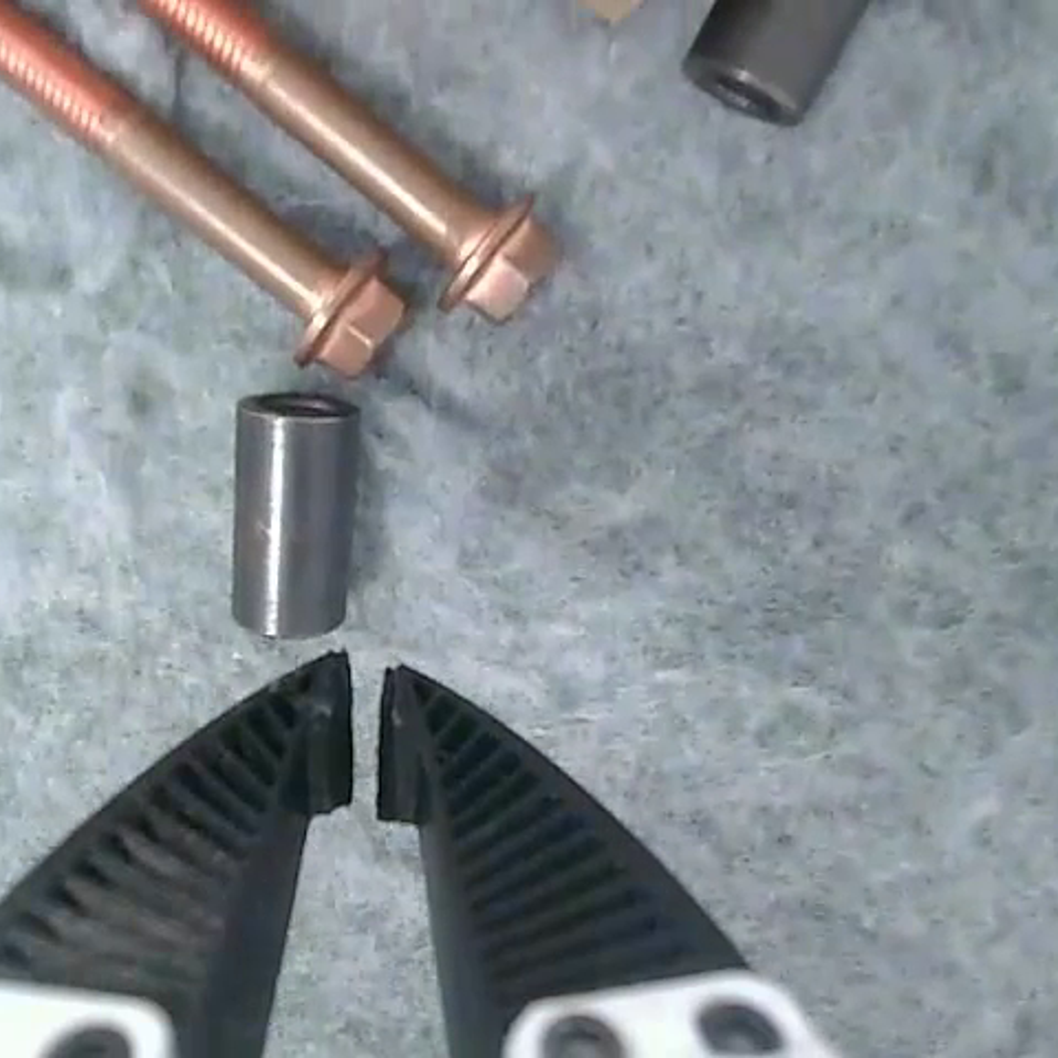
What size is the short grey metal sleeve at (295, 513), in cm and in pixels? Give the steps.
Real size ≈ 3.7 cm
Endpoints: (293, 638), (298, 393)
Size in the image = sqrt((298 - 293)^2 + (638 - 393)^2) = 245 px
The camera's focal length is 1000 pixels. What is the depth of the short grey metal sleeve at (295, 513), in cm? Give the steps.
Distance from the camera = focal length * real size / size in the image = 1000 * 3.7 / 245 = 15.1 cm
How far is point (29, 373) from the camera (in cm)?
16.0
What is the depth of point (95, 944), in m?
0.083
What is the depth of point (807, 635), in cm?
16.4
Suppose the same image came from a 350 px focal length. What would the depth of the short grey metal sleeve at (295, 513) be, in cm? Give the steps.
Distance from the camera = focal length * real size / size in the image = 350 * 3.7 / 245 = 5.3 cm
